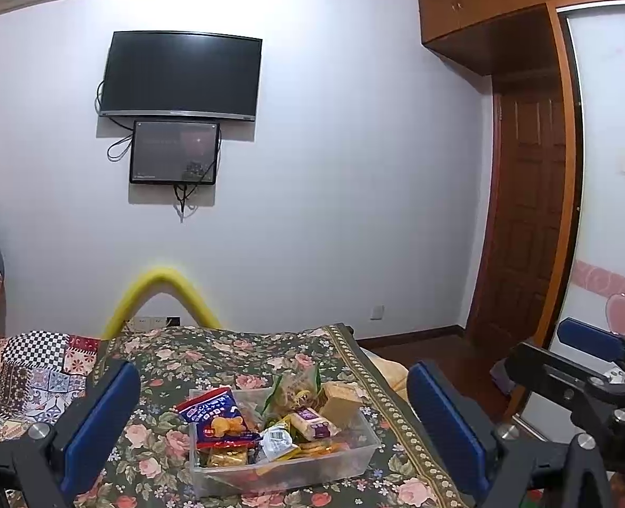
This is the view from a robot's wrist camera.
<question>Is a smaller screen in the frame?</question>
<answer>yes</answer>
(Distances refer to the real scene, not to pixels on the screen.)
<question>How far is point (x=25, y=325) away from point (x=45, y=407)? Roughly is fine. Don't use digits.</question>
<answer>ninety-three centimetres</answer>
<question>Estimate how far from the lens point (x=220, y=73) is. Roughly is fine. Don't use digits.</question>
<answer>one hundred twenty-eight centimetres</answer>
